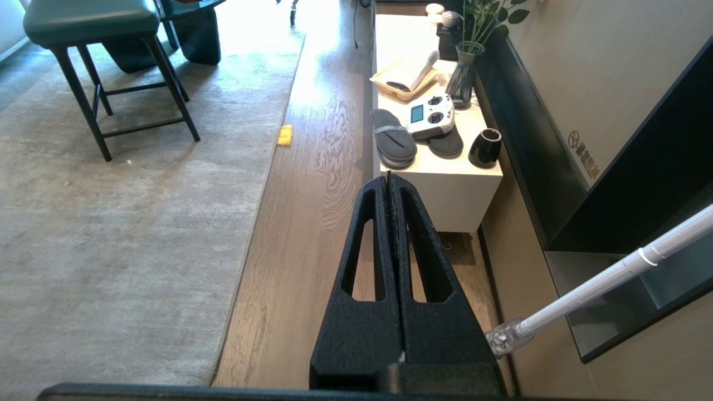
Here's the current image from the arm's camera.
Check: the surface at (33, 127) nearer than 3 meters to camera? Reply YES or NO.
YES

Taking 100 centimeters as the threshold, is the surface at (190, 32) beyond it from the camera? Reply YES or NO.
YES

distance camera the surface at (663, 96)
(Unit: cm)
~63.4 centimeters

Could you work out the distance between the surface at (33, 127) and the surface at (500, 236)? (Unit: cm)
~218.8 centimeters

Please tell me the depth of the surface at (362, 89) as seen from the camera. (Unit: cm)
~209.3 centimeters

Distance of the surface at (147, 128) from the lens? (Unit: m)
~1.600 meters

